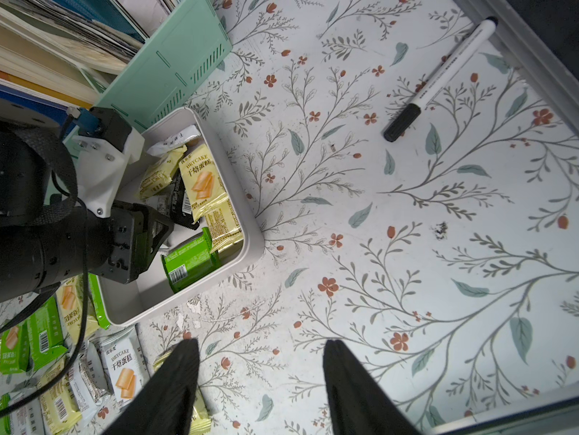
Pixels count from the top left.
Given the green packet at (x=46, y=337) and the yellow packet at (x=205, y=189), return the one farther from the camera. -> the green packet
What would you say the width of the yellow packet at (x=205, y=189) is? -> 4.2 cm
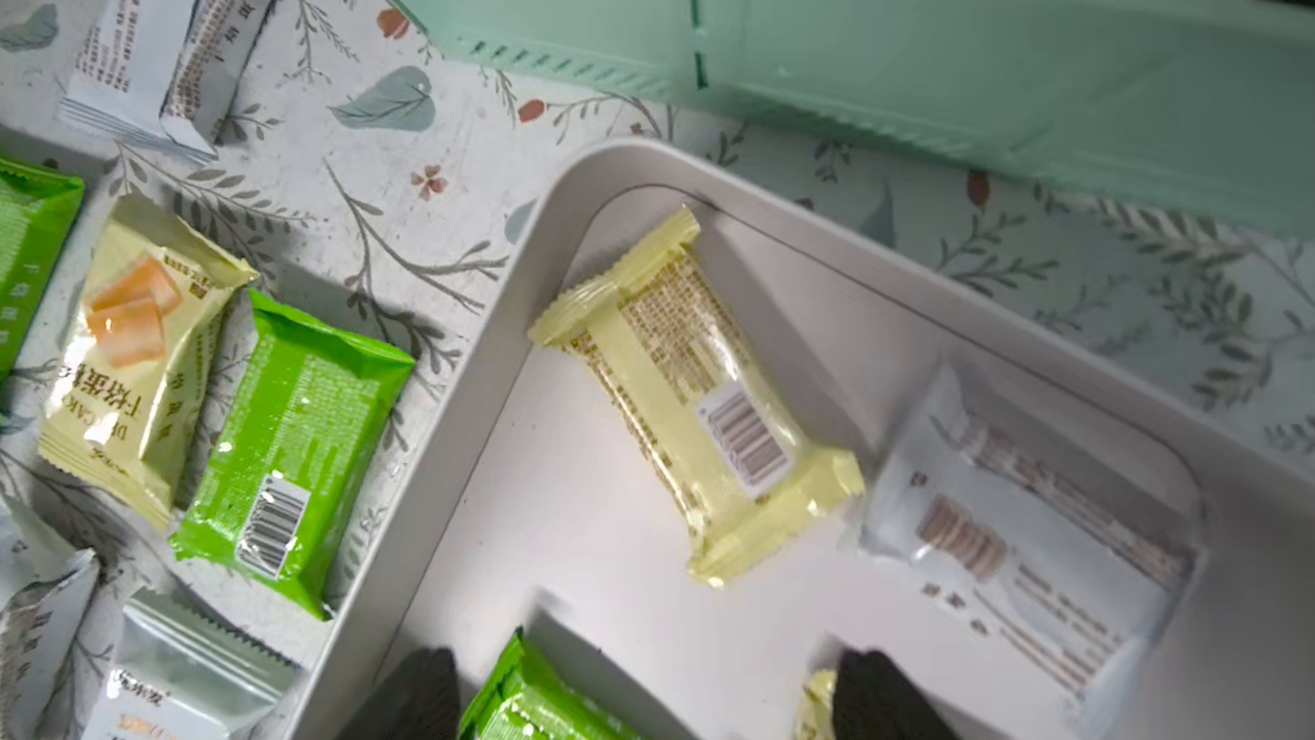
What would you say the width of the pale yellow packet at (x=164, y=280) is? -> 4.3 cm
